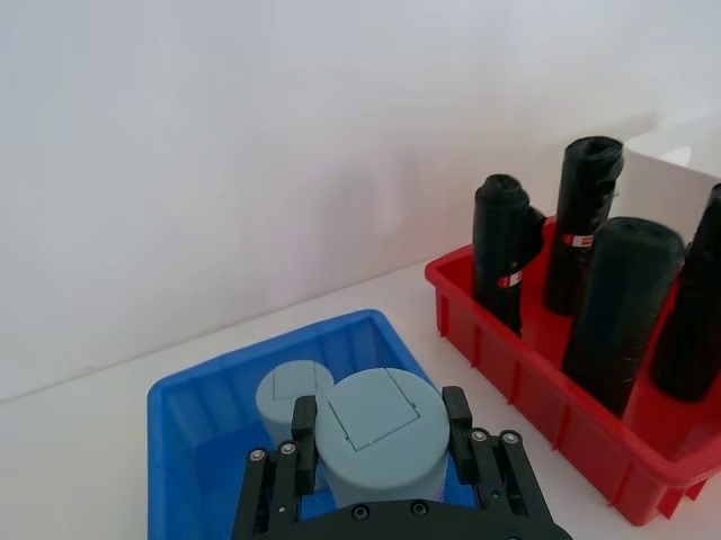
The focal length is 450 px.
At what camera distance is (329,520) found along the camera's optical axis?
12.4 cm

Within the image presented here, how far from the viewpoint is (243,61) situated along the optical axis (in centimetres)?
34.2

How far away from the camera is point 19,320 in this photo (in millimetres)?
360

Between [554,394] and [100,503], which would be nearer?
[554,394]

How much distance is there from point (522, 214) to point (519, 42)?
0.780 ft

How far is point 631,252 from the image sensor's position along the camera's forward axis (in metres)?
0.227

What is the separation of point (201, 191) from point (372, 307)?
203mm

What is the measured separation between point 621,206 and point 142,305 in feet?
1.630

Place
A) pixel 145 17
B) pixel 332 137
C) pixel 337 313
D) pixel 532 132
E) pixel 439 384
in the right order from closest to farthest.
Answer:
pixel 145 17, pixel 439 384, pixel 332 137, pixel 337 313, pixel 532 132

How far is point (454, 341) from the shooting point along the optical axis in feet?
1.320

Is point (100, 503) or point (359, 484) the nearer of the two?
point (359, 484)

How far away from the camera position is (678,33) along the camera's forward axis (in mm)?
521

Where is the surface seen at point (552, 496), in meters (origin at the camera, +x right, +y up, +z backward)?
(0.123, -0.151, -0.285)

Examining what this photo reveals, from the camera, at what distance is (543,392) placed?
11.94 inches

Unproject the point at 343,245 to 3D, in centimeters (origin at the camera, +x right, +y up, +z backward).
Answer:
(-2.0, 1.9, -46.7)

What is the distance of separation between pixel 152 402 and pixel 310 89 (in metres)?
0.269

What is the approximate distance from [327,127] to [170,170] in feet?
0.452

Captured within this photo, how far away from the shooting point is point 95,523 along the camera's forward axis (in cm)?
30.4

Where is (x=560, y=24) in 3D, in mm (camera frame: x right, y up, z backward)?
(202, 244, -449)

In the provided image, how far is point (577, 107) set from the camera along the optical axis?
512 millimetres

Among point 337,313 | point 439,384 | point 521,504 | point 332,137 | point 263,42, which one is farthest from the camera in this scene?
point 337,313

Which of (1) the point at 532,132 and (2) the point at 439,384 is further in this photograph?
(1) the point at 532,132

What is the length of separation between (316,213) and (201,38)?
0.176m
